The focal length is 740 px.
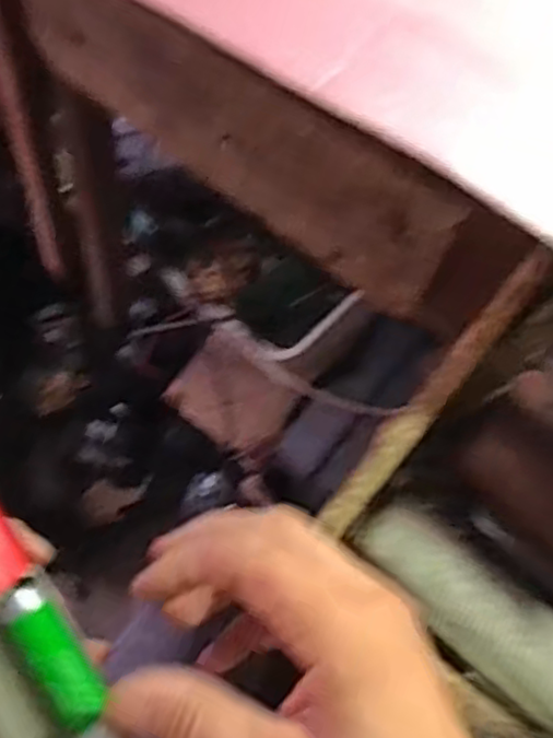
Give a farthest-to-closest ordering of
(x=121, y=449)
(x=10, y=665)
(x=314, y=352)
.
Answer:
(x=121, y=449), (x=314, y=352), (x=10, y=665)

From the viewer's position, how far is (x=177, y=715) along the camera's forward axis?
0.798ft

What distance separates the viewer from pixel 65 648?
0.877 feet

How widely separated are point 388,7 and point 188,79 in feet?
0.57

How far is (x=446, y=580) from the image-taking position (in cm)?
42.4

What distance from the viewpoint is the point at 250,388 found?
930 mm

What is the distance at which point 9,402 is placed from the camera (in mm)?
1053

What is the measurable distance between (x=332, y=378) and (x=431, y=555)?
482 mm

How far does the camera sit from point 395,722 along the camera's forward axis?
0.23m

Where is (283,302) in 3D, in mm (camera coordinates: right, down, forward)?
(7, -83, 909)

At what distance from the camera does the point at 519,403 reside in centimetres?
47.0

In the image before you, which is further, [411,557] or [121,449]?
[121,449]

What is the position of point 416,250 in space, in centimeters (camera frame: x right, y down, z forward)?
(9.0, -7.7, 48.5)

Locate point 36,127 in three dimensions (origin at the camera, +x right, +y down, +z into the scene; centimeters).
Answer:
(-28.7, -28.9, 84.6)

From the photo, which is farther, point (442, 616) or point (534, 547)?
point (534, 547)

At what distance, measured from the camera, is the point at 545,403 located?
46.8 centimetres

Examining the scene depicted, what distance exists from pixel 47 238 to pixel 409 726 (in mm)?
920

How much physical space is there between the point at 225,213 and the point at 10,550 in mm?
727

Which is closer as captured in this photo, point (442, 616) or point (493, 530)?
point (442, 616)

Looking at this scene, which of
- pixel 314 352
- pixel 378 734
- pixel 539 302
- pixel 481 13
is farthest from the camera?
pixel 314 352

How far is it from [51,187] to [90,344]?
0.884 feet

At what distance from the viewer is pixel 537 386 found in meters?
0.47

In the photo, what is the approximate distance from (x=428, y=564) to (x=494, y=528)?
0.202ft
